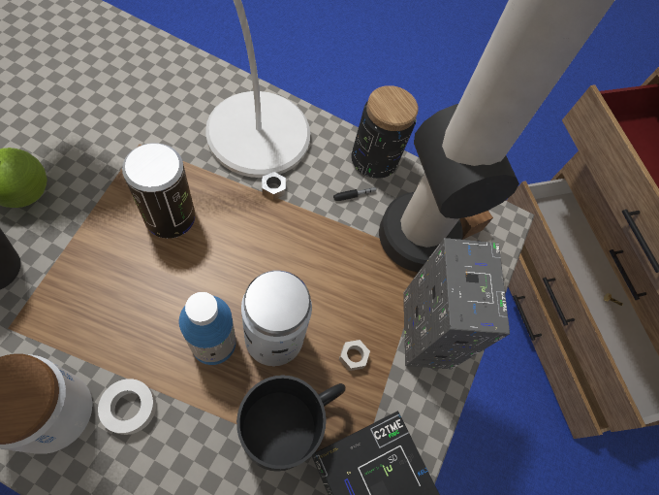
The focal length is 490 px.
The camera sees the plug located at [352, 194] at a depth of 697 mm.
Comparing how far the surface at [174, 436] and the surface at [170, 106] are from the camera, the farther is the surface at [170, 106].
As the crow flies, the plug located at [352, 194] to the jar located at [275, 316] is 280 mm.
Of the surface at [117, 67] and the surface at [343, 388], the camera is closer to the surface at [343, 388].
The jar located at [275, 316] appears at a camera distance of 471 mm.
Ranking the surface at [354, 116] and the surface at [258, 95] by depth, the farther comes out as the surface at [354, 116].
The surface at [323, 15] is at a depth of 2029 mm.
